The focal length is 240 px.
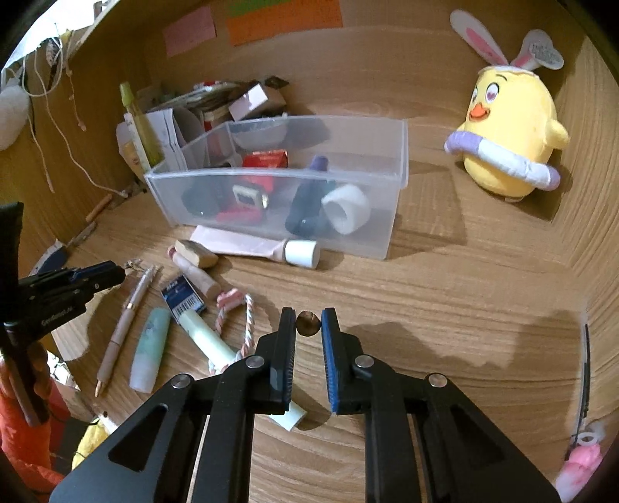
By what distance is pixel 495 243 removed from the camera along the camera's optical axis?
180 mm

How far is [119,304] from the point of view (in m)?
0.188

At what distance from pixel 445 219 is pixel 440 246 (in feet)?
0.139

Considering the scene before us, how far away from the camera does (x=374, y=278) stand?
17.7 cm

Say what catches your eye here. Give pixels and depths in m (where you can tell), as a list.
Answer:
- clear plastic bin (279,182)
- pen (124,321): 0.162 m
- white tube (263,248): 0.196 m
- mint tube (149,356): 0.134 m
- blue packet (184,298): 0.176 m
- yellow chick plush (511,132)

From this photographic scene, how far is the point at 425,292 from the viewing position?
161 millimetres

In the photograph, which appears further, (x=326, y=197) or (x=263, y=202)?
(x=263, y=202)

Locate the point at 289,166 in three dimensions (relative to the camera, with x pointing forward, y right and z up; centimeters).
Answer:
(33.0, -2.4, 13.1)

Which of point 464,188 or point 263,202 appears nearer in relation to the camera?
point 263,202

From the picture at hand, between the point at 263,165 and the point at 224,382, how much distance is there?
268mm

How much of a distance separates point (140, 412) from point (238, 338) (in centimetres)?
10.8

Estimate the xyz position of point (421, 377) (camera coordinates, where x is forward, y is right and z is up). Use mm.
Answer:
(120, 71, -74)

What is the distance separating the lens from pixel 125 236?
274mm

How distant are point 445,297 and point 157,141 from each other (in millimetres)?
473

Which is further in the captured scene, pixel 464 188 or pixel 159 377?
pixel 464 188

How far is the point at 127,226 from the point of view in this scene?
293 millimetres

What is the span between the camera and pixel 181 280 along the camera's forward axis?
0.624 feet

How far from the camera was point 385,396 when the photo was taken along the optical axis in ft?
0.194
